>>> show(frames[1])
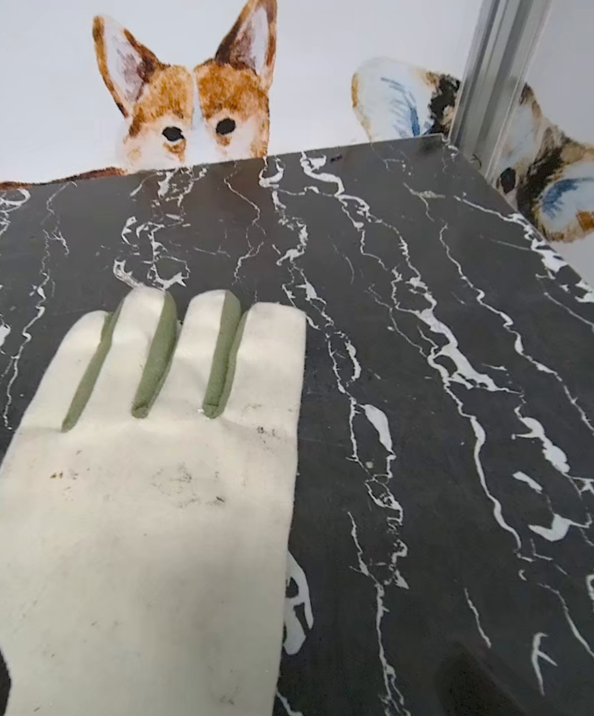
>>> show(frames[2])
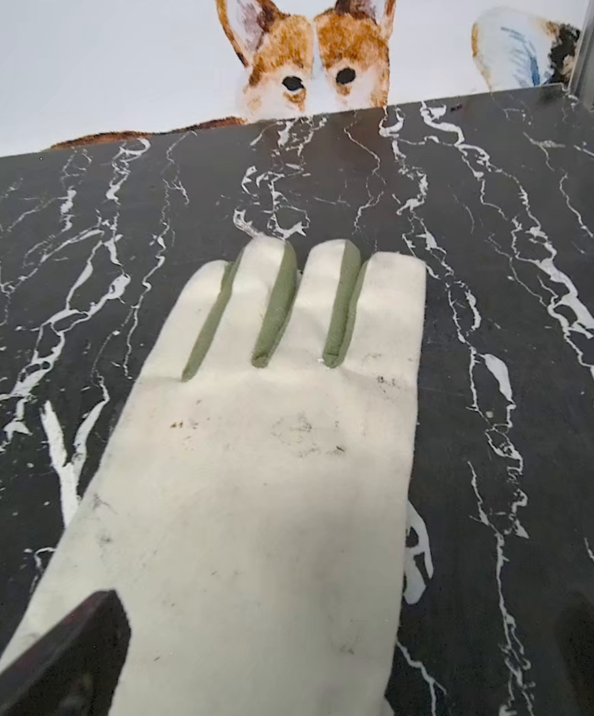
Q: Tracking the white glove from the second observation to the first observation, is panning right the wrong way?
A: yes
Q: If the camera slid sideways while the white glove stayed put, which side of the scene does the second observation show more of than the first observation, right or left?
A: left
